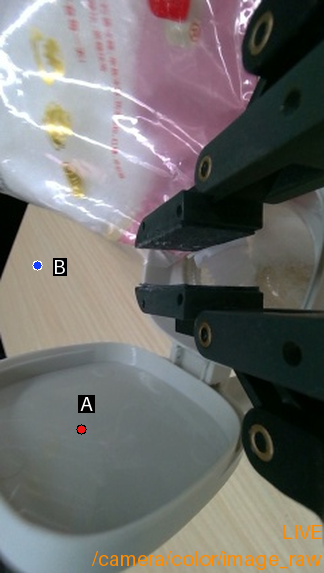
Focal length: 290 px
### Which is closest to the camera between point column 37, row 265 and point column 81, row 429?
Point column 81, row 429.

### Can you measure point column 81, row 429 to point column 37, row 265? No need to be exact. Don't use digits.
Four hundred six millimetres.

